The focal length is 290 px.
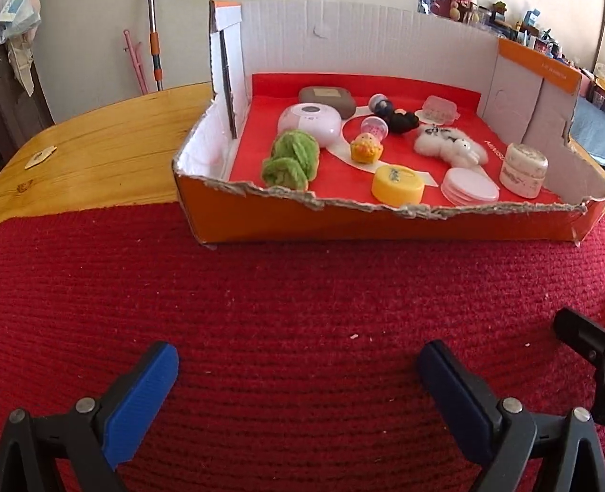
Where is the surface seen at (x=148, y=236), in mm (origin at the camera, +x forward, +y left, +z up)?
(149, 87, 6)

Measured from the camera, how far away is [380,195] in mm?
154

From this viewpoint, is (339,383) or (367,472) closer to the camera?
(367,472)

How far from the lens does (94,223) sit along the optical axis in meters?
0.157

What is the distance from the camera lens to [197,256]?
5.53 inches

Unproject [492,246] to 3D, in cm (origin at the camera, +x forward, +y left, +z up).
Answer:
(14.7, -11.2, 0.1)

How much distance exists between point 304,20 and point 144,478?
0.337 m

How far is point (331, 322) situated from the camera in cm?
11.9

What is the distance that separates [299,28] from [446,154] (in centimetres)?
17.6

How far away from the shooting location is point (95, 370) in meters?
0.098

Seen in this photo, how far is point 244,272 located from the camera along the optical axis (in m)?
0.134

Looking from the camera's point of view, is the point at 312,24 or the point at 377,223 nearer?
the point at 377,223

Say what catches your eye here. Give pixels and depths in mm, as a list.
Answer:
- white plush (447, 147): 190 mm
- white jar (526, 168): 154 mm
- grey case (327, 100): 226 mm
- orange cardboard box (383, 221): 116 mm
- red knitted mat (298, 311): 122 mm
- round wooden table (98, 164): 218 mm

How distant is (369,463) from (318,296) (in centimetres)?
7.3

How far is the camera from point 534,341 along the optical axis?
0.350 ft

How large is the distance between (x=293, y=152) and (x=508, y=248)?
13.9 cm

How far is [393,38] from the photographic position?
226 millimetres

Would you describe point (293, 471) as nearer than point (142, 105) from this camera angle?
Yes
